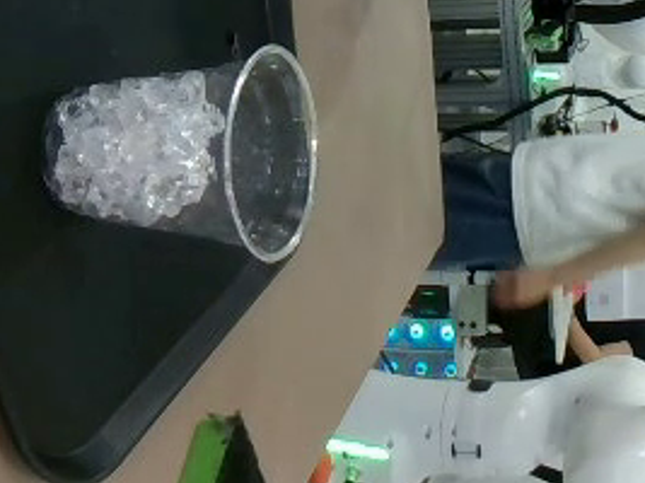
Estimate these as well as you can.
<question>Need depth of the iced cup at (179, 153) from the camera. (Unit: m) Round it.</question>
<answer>Somewhere near 0.36 metres.</answer>
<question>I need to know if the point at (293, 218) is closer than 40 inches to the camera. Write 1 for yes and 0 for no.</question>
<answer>1</answer>
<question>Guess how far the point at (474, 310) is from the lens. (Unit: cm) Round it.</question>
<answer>Roughly 303 centimetres from the viewpoint.</answer>
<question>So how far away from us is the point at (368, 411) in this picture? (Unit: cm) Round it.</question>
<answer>Roughly 100 centimetres.</answer>
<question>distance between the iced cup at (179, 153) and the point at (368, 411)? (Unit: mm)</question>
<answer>It's about 692 millimetres.</answer>
